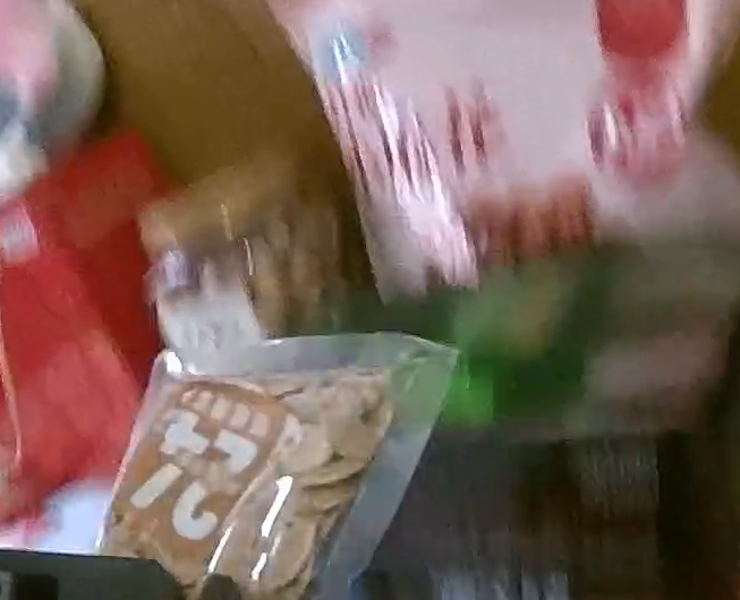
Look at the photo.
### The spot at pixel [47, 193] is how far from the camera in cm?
approx. 43.2 centimetres

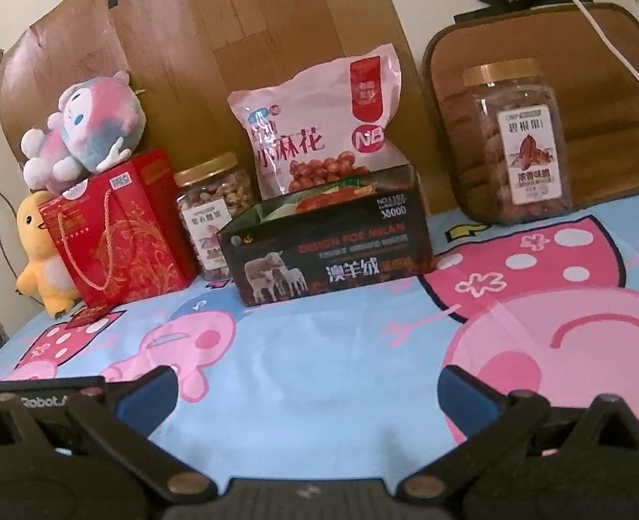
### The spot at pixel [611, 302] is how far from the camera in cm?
approx. 22.7 centimetres

